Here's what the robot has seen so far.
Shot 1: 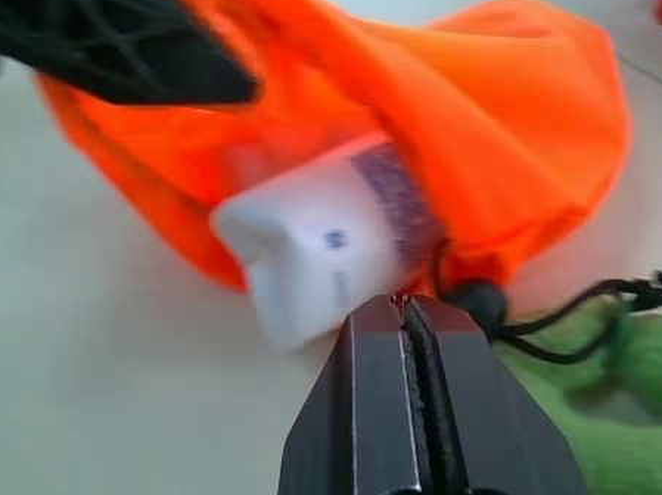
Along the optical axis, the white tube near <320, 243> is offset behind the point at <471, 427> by 77 millimetres.
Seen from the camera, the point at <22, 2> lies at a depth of 120 millimetres.
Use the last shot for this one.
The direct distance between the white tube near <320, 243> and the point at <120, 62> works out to 58 millimetres.
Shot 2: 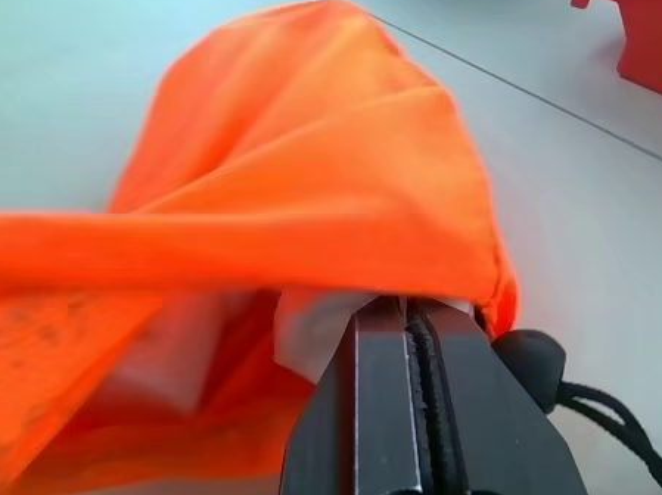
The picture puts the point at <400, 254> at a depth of 94 millimetres.
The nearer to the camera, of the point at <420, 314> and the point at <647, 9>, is the point at <420, 314>.
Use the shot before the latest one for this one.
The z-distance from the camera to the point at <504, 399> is 65 millimetres.
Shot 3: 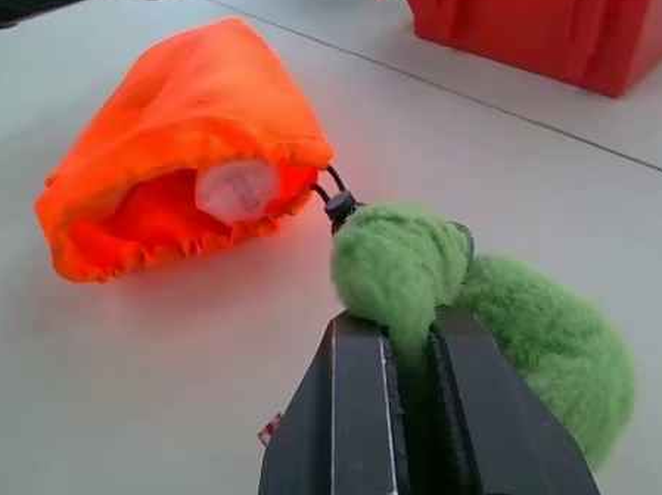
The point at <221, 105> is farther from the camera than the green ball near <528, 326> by 144 millimetres.
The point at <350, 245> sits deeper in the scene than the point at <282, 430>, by 21 millimetres.
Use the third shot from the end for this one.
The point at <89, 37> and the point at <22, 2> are 14 millimetres apart.
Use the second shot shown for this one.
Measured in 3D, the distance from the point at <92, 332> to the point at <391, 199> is 51 millimetres.
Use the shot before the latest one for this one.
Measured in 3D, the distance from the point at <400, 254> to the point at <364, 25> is 85 millimetres.
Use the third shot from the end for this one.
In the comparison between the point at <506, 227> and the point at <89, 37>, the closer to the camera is the point at <89, 37>.
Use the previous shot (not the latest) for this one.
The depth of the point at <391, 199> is 99 millimetres.
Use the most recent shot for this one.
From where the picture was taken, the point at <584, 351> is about 94 millimetres away.
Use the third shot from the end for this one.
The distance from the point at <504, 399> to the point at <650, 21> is 308 millimetres.
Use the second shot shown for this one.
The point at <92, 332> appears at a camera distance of 81 millimetres.
